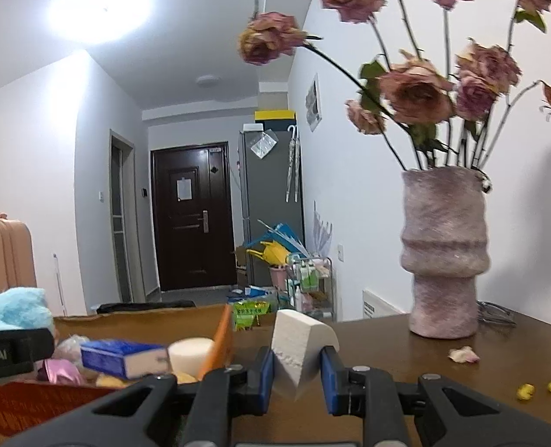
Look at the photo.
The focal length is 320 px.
Measured from the camera, the white wedge-shaped sponge at pixel x=296, y=347 is 0.128 m away.
In camera coordinates, the petal at pixel x=464, y=353 has a depth of 0.315 m.
Measured point to point, the box at pixel x=220, y=334 and the petal at pixel x=464, y=353 are 0.284 m apart.
Of pixel x=184, y=211 and the blue-topped sponge at pixel x=122, y=356, the one sitting further away is pixel x=184, y=211.
Between pixel x=93, y=234 and the cream foam cylinder at pixel x=189, y=353, the lens is nearest to the cream foam cylinder at pixel x=189, y=353.
